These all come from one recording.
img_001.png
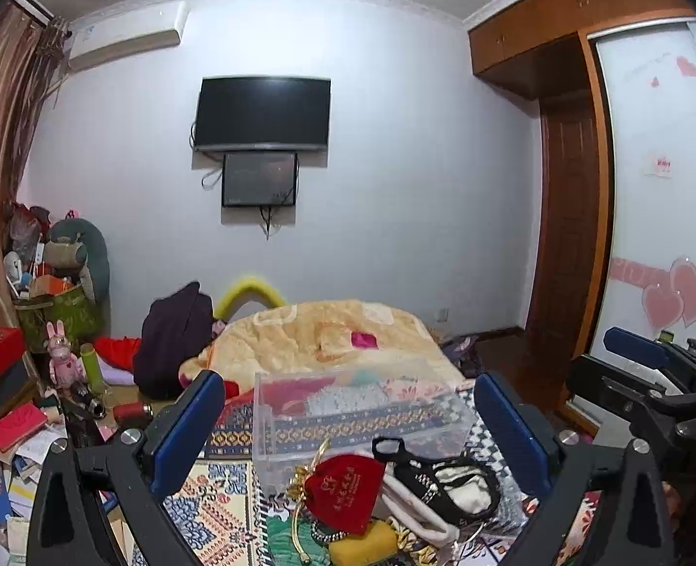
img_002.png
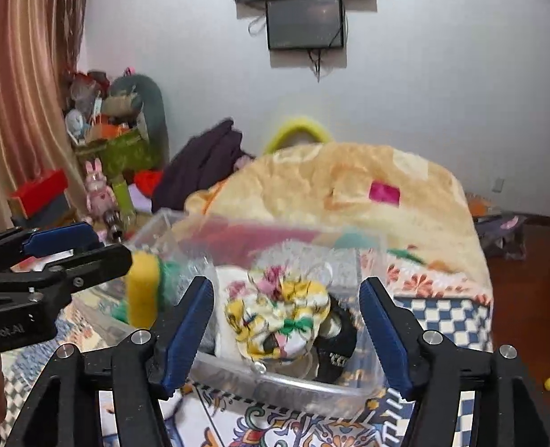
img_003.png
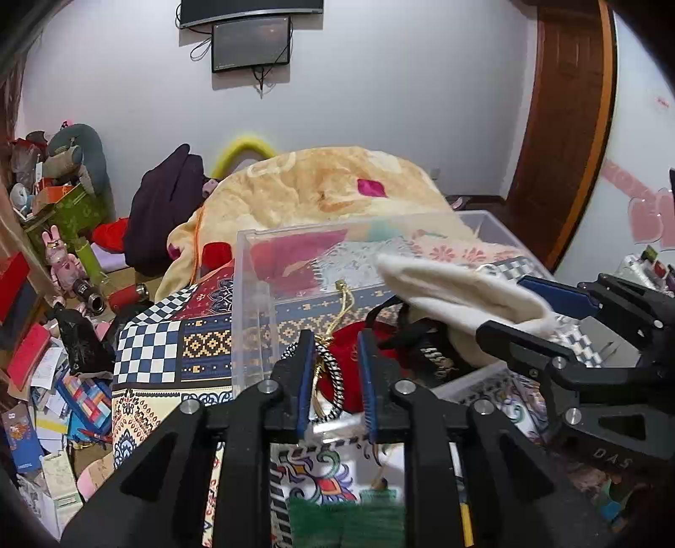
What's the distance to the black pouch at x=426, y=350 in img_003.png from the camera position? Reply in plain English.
It's about 17cm away.
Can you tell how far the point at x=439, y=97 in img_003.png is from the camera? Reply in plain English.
Its depth is about 132cm.
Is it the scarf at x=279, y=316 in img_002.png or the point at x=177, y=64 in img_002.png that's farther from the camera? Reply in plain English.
That would be the point at x=177, y=64 in img_002.png.
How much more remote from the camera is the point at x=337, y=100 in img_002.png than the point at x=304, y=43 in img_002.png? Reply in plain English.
That's about 19cm.
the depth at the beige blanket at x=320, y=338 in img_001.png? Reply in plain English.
I'd estimate 91cm.
